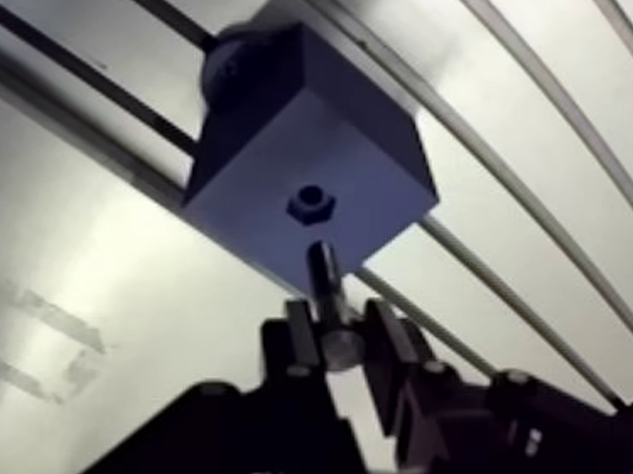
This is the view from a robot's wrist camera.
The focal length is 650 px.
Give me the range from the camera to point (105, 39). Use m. roughly 0.281 m
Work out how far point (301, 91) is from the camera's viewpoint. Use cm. roughly 22.7 cm
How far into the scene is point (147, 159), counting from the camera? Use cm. roughly 32.5 cm
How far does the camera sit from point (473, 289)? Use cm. roughly 38.3 cm
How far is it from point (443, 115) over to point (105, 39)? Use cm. roughly 16.8 cm
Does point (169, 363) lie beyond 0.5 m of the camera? no
